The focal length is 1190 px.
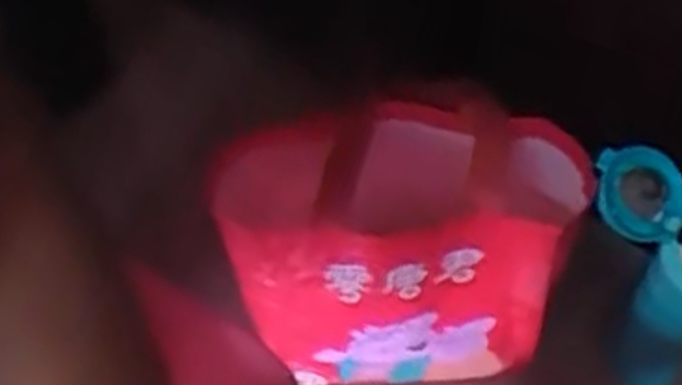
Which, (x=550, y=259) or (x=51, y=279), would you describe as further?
(x=550, y=259)

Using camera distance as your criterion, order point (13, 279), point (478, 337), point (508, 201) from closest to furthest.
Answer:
point (13, 279) < point (508, 201) < point (478, 337)

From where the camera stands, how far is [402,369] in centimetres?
87.9

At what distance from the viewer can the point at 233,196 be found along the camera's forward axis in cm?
76.1

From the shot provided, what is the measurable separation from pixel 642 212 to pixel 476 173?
10.7 centimetres

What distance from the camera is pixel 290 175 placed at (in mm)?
770

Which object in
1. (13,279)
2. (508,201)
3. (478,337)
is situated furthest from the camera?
(478,337)

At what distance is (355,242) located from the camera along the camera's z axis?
73.0 centimetres

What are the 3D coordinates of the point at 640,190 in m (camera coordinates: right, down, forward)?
(0.186, -0.001, 0.743)

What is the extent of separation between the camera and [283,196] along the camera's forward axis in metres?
0.759

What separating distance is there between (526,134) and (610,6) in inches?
4.70

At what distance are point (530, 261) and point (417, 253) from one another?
79 millimetres

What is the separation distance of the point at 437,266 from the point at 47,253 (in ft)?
1.387

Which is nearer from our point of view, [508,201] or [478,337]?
[508,201]

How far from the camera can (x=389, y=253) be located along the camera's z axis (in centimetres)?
74.7

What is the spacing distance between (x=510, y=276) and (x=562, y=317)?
0.516 ft

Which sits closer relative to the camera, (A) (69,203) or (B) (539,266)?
(A) (69,203)

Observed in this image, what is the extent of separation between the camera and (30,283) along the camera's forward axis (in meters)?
0.372

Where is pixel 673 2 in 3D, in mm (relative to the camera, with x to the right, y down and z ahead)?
(216, -123, 777)

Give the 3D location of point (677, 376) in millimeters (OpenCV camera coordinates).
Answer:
(262, 143, 928)

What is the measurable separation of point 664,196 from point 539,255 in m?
0.087

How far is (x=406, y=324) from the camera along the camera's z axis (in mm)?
815

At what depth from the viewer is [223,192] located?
761 mm
